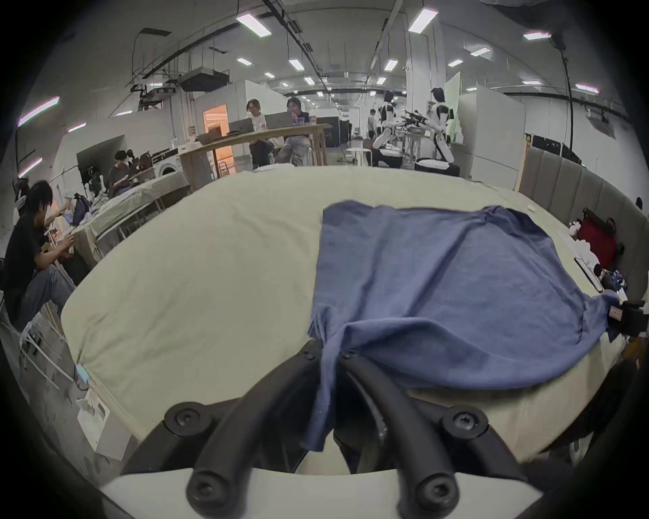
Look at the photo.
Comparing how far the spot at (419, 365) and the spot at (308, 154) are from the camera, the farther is the spot at (308, 154).
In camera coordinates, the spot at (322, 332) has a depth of 18.9 cm.
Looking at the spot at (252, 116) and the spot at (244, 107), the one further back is the spot at (244, 107).
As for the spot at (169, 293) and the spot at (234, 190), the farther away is the spot at (234, 190).
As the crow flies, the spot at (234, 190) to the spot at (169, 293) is 59.2 cm.
